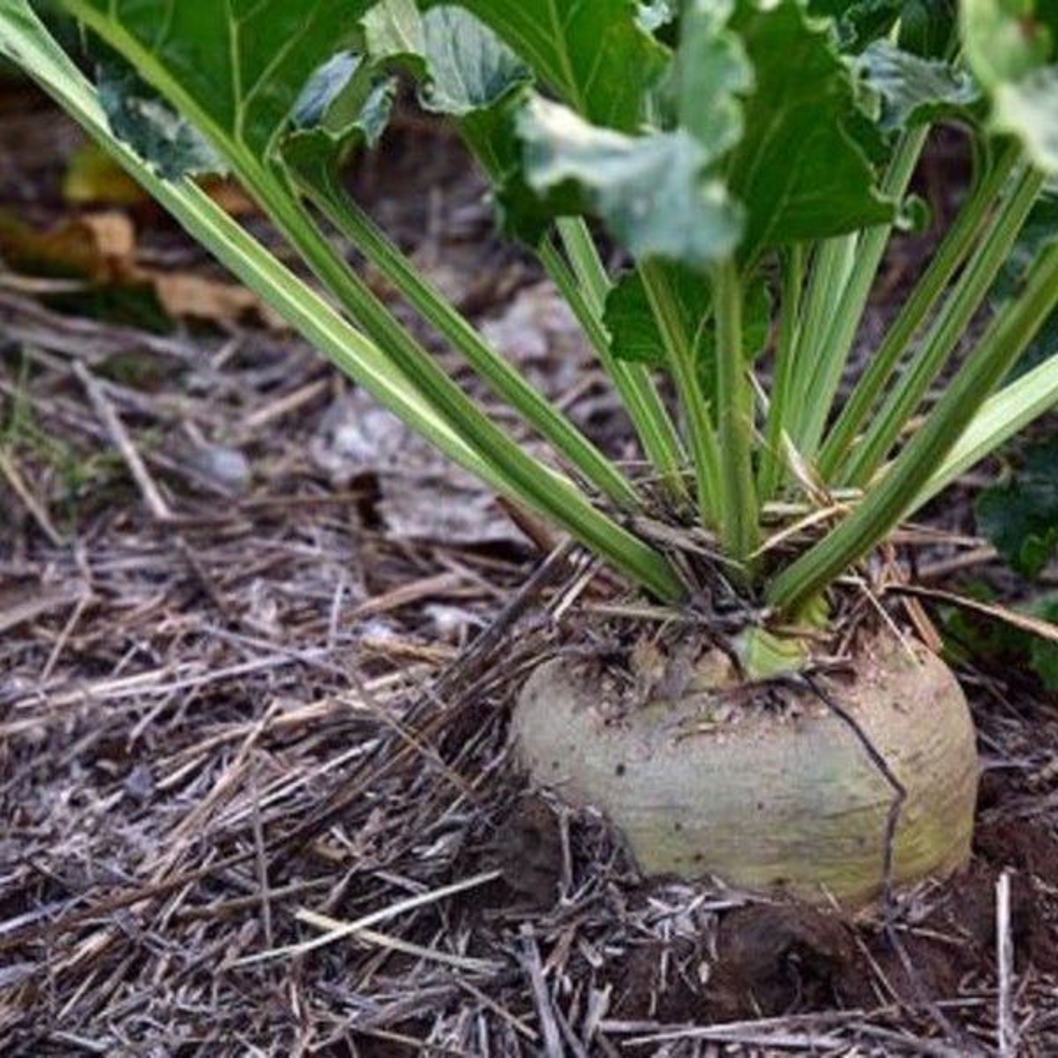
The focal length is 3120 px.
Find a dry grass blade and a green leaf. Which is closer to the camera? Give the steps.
Dry grass blade: at (369, 921), depth ≈ 85.6 cm
Green leaf: at (632, 184), depth ≈ 66.4 cm
Compare the depths: 66.4 < 85.6
Answer: green leaf
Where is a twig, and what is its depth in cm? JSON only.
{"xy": [122, 443], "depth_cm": 127.0}
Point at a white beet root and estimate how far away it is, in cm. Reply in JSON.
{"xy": [766, 774], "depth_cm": 81.2}
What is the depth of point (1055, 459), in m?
0.973
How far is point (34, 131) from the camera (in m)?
1.702
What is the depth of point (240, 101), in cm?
76.8
